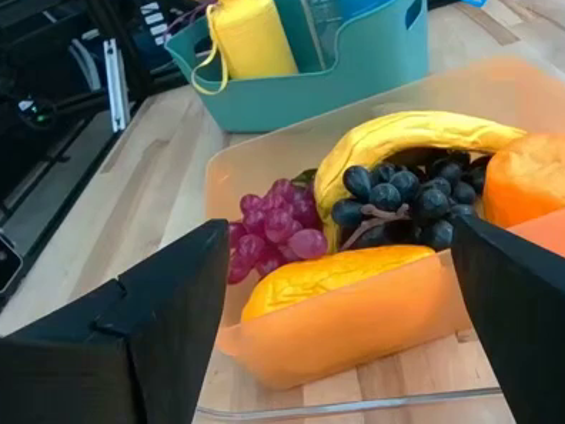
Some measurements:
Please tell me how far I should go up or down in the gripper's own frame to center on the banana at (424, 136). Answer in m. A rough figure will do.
down 0.03 meters
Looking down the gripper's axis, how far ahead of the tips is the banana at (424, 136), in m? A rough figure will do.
0.19 meters
